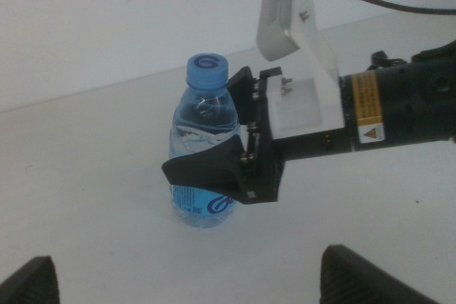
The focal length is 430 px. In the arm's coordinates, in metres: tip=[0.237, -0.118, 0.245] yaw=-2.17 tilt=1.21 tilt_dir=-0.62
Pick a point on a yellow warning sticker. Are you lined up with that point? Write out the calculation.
Yellow warning sticker: pixel (367, 95)
Where the gripper would land if lowered straight down: below the image
Error right in the image ≈ 0.123 m
Error up in the image ≈ 0.178 m
Image right, in the arm's axes = (cos(yaw), sin(yaw)) = (cos(-2.17), sin(-2.17)) = (-0.564, -0.826)
Image up, in the arm's axes = (-sin(yaw), cos(yaw)) = (0.826, -0.564)
Move = error right × image right + error up × image up = 0.123 × (-0.564, -0.826) + 0.178 × (0.826, -0.564) = (0.078, -0.202) m
Goal = tip + move = (0.237, -0.118) + (0.078, -0.202) = (0.315, -0.320) m
Distance to move = √(0.078² + (-0.202)²) = 0.217 m
Lined up (within 0.02 m)? 0.217 ≥ 0.02, so no
